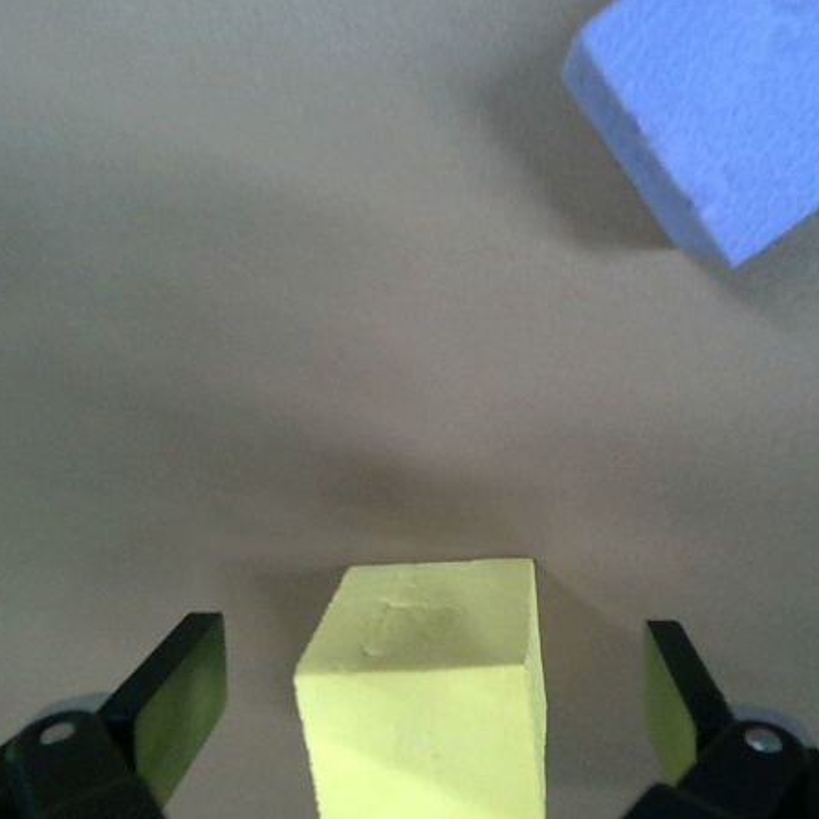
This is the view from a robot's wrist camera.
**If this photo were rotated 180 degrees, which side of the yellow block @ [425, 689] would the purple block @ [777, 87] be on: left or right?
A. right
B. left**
B

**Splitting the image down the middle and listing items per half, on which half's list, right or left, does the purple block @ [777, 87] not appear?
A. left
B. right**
A

